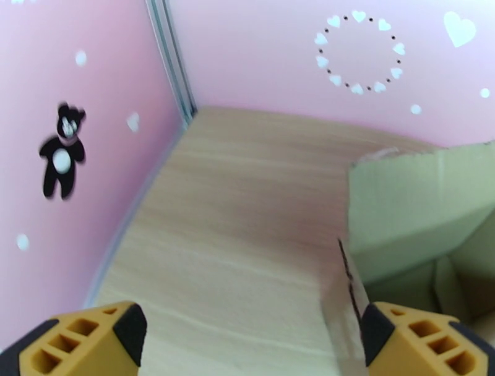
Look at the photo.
Query: What is the current distance between the fingertips and the taped box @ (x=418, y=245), in inches? Roughly is fine.
Result: 8 in
